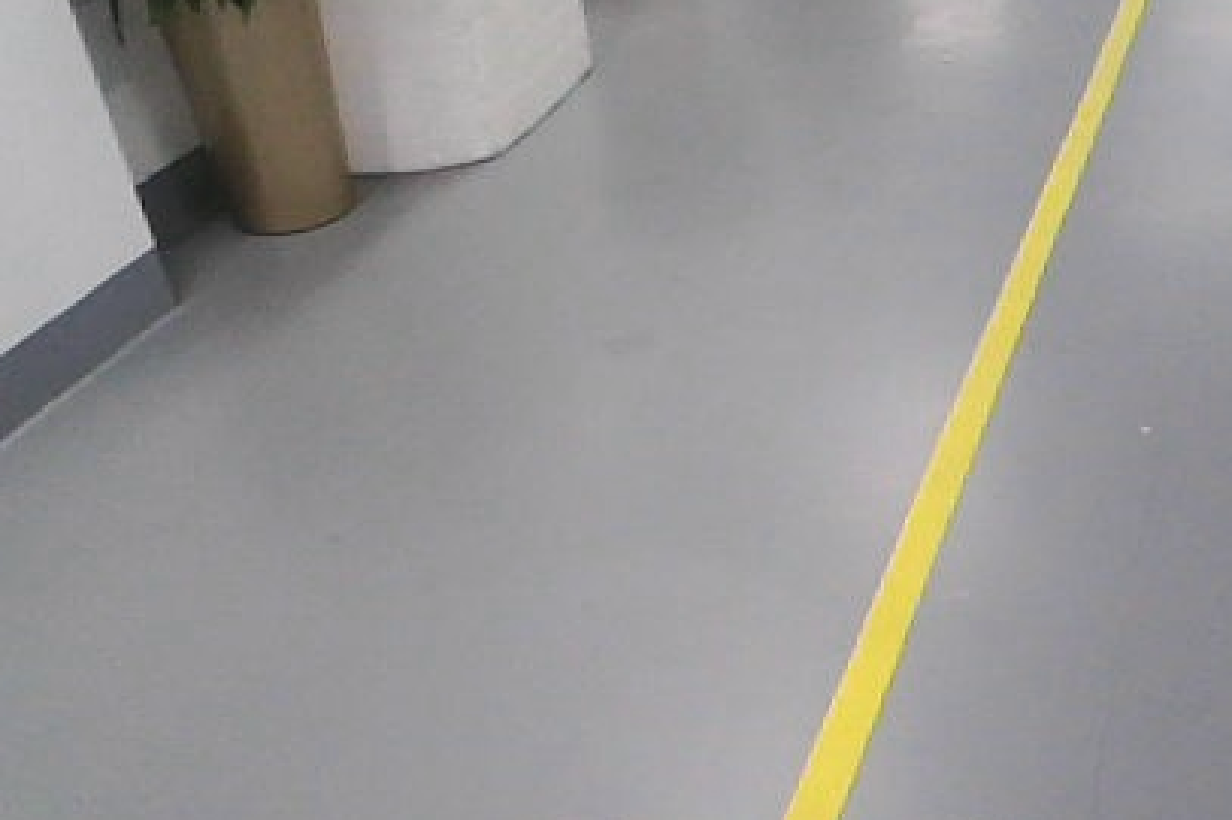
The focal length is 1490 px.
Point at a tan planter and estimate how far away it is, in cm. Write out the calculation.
Pixel: (252, 68)
Endpoints: (196, 112), (331, 79)
Size in pixels = √((331 - 196)² + (112 - 79)²) = 139 px
Real size ≈ 25.0 cm
Distance from the camera = focal length × real size / size in pixels = 1490 × 25.0 / 139 = 268.0 cm
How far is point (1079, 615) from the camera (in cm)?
174.7
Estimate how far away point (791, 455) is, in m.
2.070
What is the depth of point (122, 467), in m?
2.237
